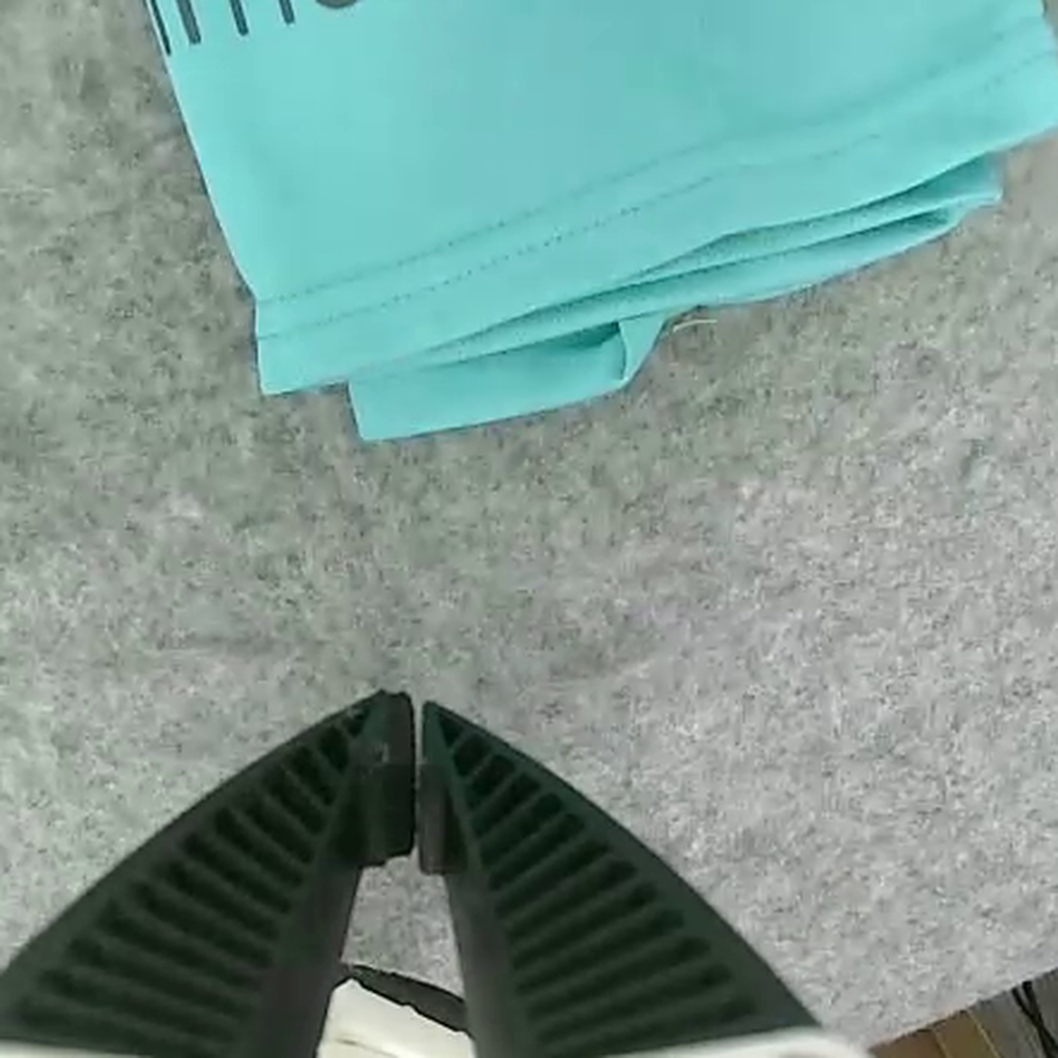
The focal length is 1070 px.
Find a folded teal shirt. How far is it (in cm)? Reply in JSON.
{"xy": [612, 168], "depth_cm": 19.0}
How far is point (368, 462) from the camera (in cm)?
23.2
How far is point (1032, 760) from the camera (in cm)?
25.8
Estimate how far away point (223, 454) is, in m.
0.232
